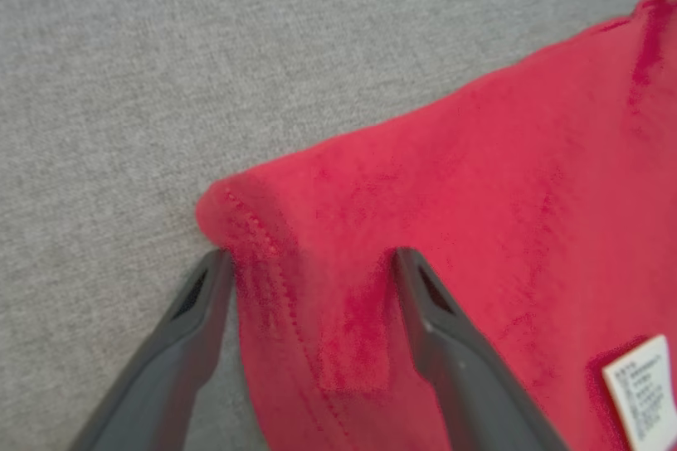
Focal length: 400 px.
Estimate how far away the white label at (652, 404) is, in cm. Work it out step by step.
True size ≈ 3.1 cm
Edge pixels: (632, 351), (669, 449)
Size in pixels = √((669 − 632)² + (449 − 351)²) = 105 px
Distance from the camera = focal length × true size / size in pixels = 400 × 3.1 / 105 = 11.8 cm
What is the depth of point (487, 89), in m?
0.130
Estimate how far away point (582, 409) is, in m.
0.111
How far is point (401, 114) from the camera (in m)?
0.129
